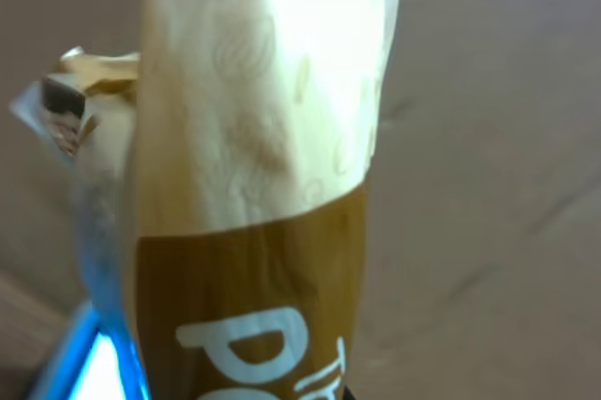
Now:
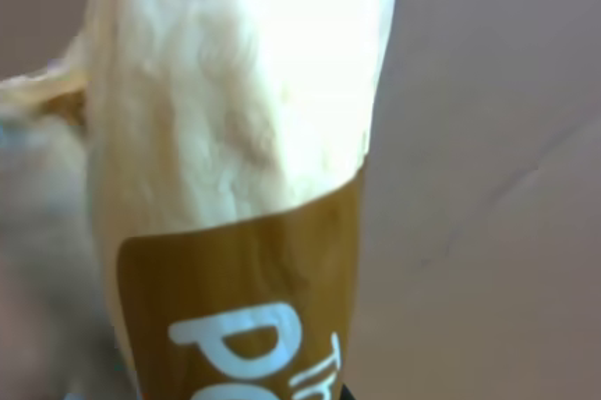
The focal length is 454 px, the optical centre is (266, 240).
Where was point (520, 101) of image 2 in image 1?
[599, 117]
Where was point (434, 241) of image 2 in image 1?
[479, 270]
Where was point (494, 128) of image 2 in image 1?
[566, 145]
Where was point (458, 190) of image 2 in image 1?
[515, 212]
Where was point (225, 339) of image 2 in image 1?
moved
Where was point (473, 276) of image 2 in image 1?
[516, 316]
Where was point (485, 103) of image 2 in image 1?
[561, 116]
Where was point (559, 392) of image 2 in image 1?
out of view
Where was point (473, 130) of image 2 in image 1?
[543, 144]
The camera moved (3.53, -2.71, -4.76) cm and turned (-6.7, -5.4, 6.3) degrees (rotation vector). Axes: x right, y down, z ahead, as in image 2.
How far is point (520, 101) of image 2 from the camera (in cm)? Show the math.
Same point in image 1: (599, 117)
Lens distortion: small
Corrected for the turn = (599, 117) rotated by (6.7, 5.4, -6.3) degrees = (667, 2)
Disparity in x = 667 - 520 = 147 px
Pixels from centre = 667 - 266 = 401 px
Depth = (focal length · move right - pixels from centre · move ahead) / disparity = (454 · 3.53 - 401 · (-4.76)) / 147 = (1602.62 - (-1908.76)) / 147 = 3511.38 / 147 = 23.9 cm
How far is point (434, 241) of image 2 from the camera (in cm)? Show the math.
Same point in image 1: (479, 270)
Lens distortion: small
Corrected for the turn = (479, 270) rotated by (6.7, 5.4, -6.3) degrees = (533, 190)
Disparity in x = 533 - 434 = 99 px
Pixels from centre = 533 - 266 = 267 px
Depth = (focal length · move right - pixels from centre · move ahead) / disparity = (454 · 3.53 - 267 · (-4.76)) / 99 = (1602.62 - (-1270.92)) / 99 = 2873.54 / 99 = 29.0 cm
